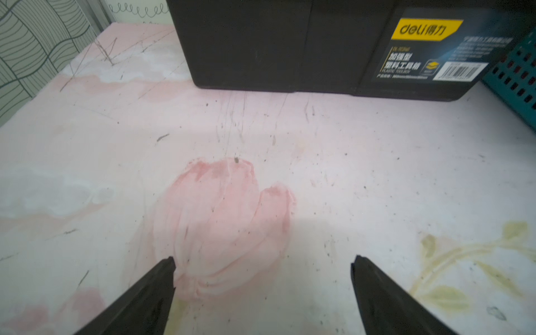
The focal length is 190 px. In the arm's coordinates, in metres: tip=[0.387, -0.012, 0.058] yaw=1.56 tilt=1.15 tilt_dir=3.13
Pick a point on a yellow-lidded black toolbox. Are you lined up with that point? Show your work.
Yellow-lidded black toolbox: at (289, 43)
Where the gripper would land if lowered straight down: (265, 283)
Gap right in the image ≈ 0.027 m
Gap up in the image ≈ 0.183 m
Image right, in the arm's axes = (cos(yaw), sin(yaw)) = (cos(1.56), sin(1.56)) = (0.011, 1.000)
Image up, in the arm's axes = (-sin(yaw), cos(yaw)) = (-1.000, 0.011)
Move = gap right · image right + gap up · image up = 0.027 · (0.011, 1.000) + 0.183 · (-1.000, 0.011) = (-0.183, 0.029) m
New position = tip + move = (0.387, -0.012) + (-0.183, 0.029) = (0.204, 0.017) m
Distance to move = √((-0.183)² + 0.029²) = 0.185 m
Lined up (within 0.02 m)? 0.185 ≥ 0.02, so no
